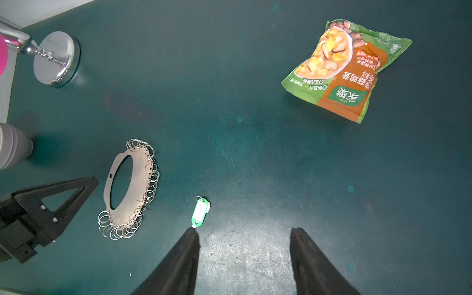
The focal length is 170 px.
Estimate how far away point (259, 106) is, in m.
0.312
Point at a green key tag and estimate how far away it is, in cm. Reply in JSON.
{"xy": [201, 211], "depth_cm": 30.9}
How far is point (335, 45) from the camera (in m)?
0.277
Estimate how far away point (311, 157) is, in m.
0.276
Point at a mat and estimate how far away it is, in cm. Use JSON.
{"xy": [255, 153], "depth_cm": 30.1}
